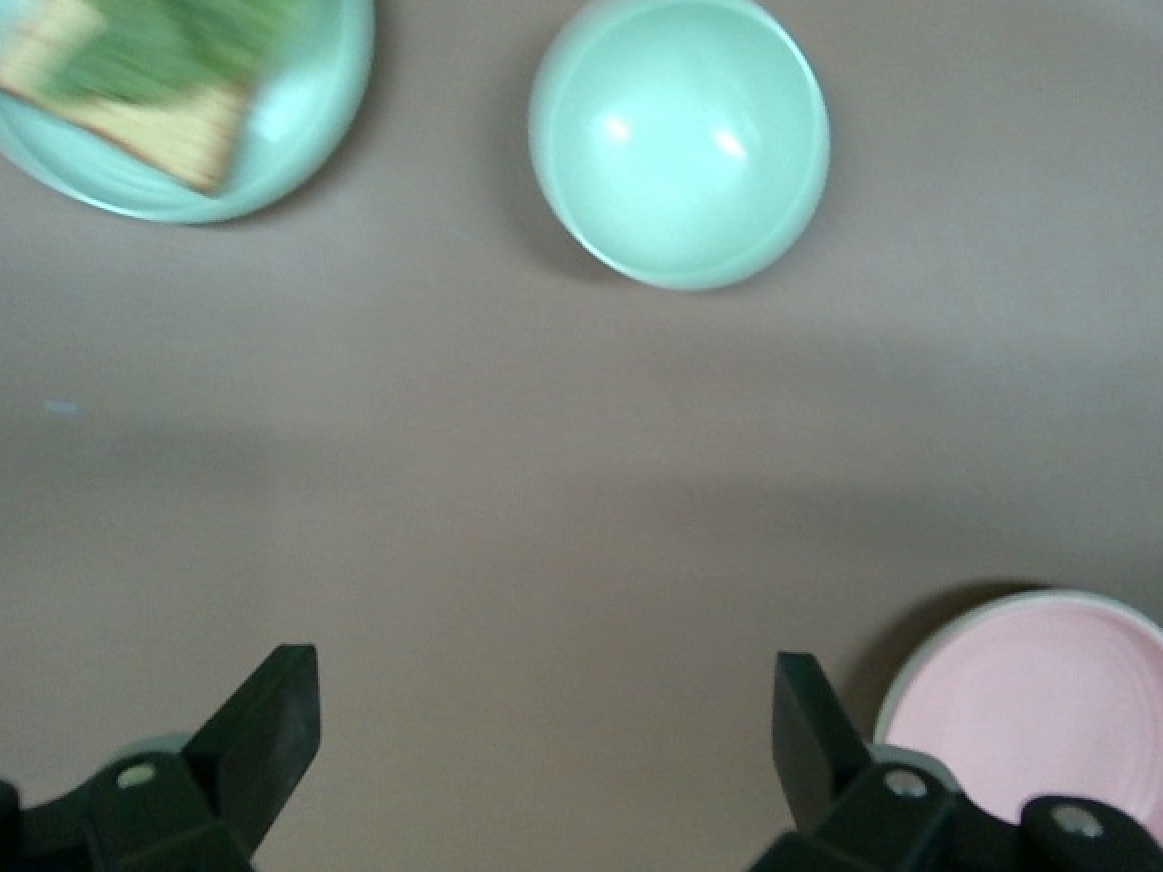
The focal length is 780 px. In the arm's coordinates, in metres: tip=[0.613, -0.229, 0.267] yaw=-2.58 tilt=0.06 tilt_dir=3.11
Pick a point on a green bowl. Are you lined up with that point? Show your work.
Green bowl: at (680, 133)
Spot straight below the gripper: (553, 453)
Error right in the picture ≈ 0.070 m
Error up in the picture ≈ 0.170 m
Picture right, in the arm's axes = (cos(yaw), sin(yaw)) = (cos(-2.58), sin(-2.58)) = (-0.846, -0.533)
Picture up, in the arm's axes = (-sin(yaw), cos(yaw)) = (0.533, -0.846)
Move = error right * picture right + error up * picture up = 0.070 * (-0.846, -0.533) + 0.170 * (0.533, -0.846) = (0.031, -0.181) m
Goal = tip + move = (0.613, -0.229) + (0.031, -0.181) = (0.644, -0.410) m
Length of the move = sqrt(0.031^2 + (-0.181)^2) = 0.184 m
Lined up (within 0.02 m)? 0.184 >= 0.02, so no
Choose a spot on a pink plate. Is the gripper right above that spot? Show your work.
Pink plate: at (1050, 713)
Spot straight below the gripper: (553, 453)
Error right in the picture ≈ 0.292 m
Error up in the picture ≈ -0.163 m
Picture right, in the arm's axes = (cos(yaw), sin(yaw)) = (cos(-2.58), sin(-2.58)) = (-0.846, -0.533)
Picture up, in the arm's axes = (-sin(yaw), cos(yaw)) = (0.533, -0.846)
Move = error right * picture right + error up * picture up = 0.292 * (-0.846, -0.533) + (-0.163) * (0.533, -0.846) = (-0.334, -0.018) m
Goal = tip + move = (0.613, -0.229) + (-0.334, -0.018) = (0.279, -0.247) m
Length of the move = sqrt((-0.334)^2 + (-0.018)^2) = 0.334 m
Lined up (within 0.02 m)? 0.334 >= 0.02, so no
